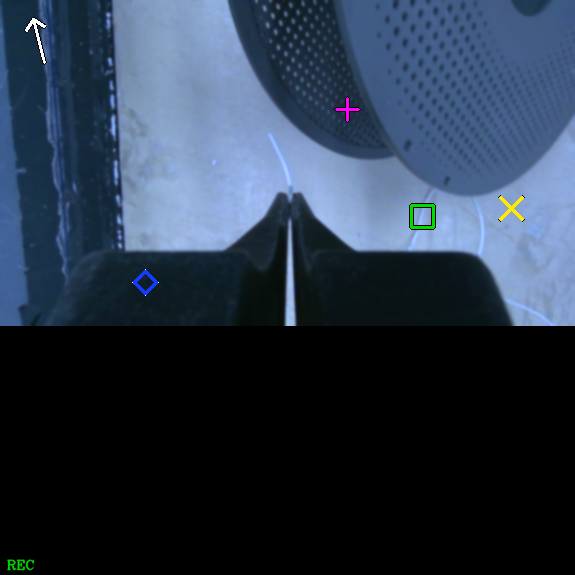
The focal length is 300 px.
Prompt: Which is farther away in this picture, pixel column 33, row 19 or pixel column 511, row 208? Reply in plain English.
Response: As for pixel column 33, row 19 and pixel column 511, row 208, the farther away is pixel column 33, row 19.

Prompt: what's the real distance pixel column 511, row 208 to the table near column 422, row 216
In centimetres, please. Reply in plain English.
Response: As the crow flies, pixel column 511, row 208 to the table near column 422, row 216 is 6.5 centimetres.

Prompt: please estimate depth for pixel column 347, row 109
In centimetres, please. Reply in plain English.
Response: In camera coordinates, pixel column 347, row 109 has a depth of 16.0 centimetres.

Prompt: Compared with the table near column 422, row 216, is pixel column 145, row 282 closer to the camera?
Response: yep

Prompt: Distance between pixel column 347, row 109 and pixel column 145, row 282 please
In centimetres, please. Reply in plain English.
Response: The 3D distance between pixel column 347, row 109 and pixel column 145, row 282 comes to 14.3 centimetres.

